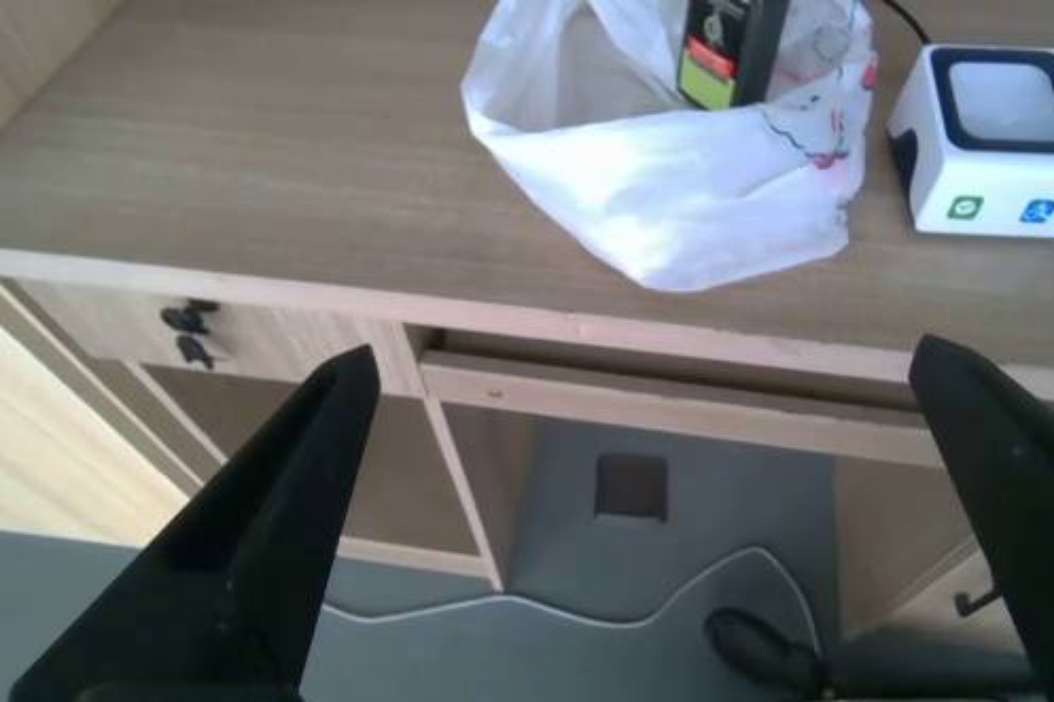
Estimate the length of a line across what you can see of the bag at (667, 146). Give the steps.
Actual size ≈ 23.3 cm
Edge pixels: (482, 146), (864, 146)
Size in the image = 864 - 482 = 382 px
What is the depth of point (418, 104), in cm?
52.2
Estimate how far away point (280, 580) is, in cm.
9.0
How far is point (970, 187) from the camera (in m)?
0.424
